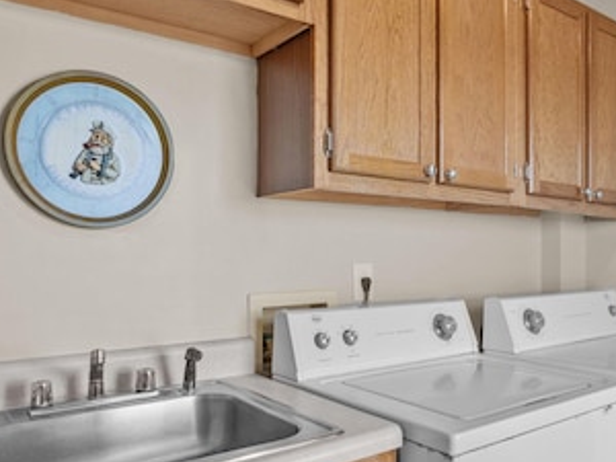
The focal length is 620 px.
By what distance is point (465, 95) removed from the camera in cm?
186

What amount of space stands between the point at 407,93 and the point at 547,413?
3.02 ft

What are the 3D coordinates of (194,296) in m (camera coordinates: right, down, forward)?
(-0.30, 0.18, 1.74)

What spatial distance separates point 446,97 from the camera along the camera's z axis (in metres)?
1.81

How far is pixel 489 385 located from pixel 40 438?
1.06 m

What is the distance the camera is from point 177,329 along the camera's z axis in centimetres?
171

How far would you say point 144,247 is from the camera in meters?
1.67

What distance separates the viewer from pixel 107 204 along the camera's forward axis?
1.60 meters

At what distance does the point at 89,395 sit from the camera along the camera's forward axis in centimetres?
151

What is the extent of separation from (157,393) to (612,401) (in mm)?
1148

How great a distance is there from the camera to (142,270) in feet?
5.45

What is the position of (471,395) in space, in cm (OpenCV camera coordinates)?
(41, 40, 149)

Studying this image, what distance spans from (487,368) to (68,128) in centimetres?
132

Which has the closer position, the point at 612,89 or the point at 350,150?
the point at 350,150

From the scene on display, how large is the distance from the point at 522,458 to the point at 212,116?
1.19 meters

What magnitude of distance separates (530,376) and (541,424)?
35cm

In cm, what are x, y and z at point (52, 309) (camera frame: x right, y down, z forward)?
(-59, 18, 155)

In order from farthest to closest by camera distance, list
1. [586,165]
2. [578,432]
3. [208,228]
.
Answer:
[586,165] > [208,228] > [578,432]

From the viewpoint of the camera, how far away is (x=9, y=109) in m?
1.50

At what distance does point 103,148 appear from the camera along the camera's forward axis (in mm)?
1591

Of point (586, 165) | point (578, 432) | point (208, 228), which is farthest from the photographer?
point (586, 165)

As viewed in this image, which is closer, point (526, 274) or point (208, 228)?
point (208, 228)

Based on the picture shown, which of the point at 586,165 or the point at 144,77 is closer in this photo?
the point at 144,77
